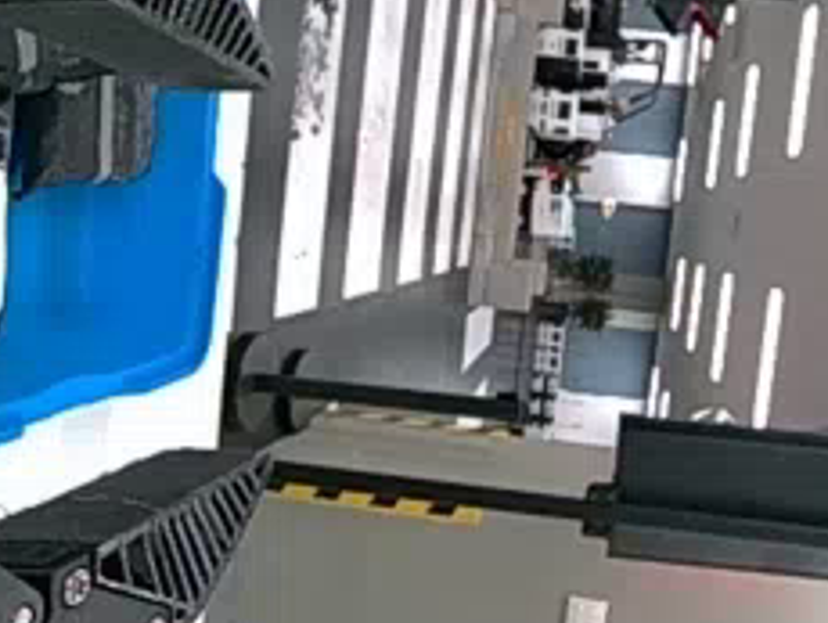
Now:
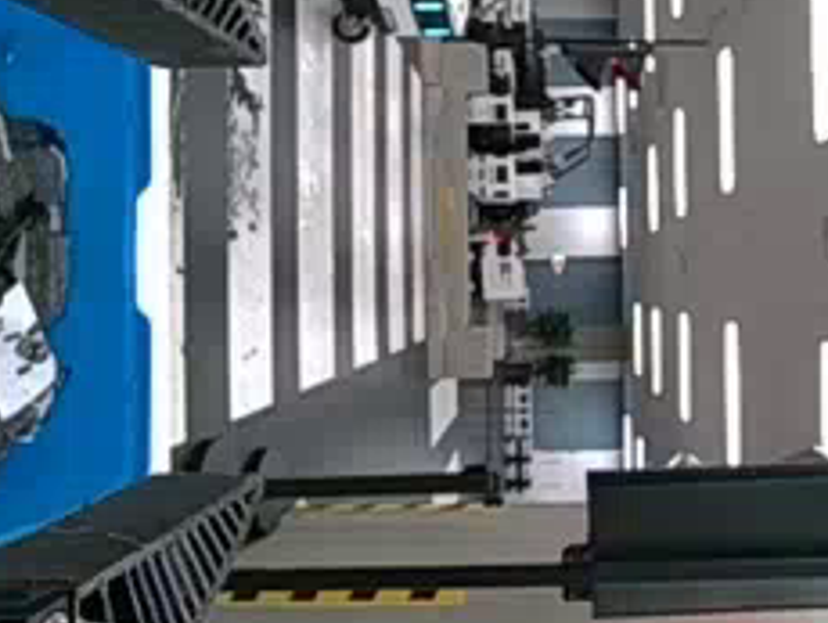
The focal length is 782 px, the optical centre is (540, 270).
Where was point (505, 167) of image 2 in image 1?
[569, 104]
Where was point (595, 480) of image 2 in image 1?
[628, 423]
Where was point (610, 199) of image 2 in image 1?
[669, 150]
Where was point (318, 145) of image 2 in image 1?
[388, 57]
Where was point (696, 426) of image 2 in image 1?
[725, 387]
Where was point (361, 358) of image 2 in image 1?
[406, 275]
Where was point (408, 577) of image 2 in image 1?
[429, 491]
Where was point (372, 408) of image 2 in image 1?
[410, 325]
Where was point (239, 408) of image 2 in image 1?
[283, 307]
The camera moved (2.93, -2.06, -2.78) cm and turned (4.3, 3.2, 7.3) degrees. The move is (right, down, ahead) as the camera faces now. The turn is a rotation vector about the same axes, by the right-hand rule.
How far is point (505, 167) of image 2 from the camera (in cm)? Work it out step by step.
Same point in image 1: (569, 104)
Lens distortion: small
Corrected for the turn = (569, 104) rotated by (-4.3, -3.2, -7.3) degrees = (508, 165)
Shift in x = 508 - 505 = 3 px, too small to triangulate
Estimated depth ≈ 965.9 cm
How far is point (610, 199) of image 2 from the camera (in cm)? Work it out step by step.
Same point in image 1: (669, 150)
Lens distortion: small
Corrected for the turn = (669, 150) rotated by (-4.3, -3.2, -7.3) degrees = (611, 198)
Shift in x = 611 - 610 = 1 px, too small to triangulate
Estimated depth ≈ 1181.2 cm
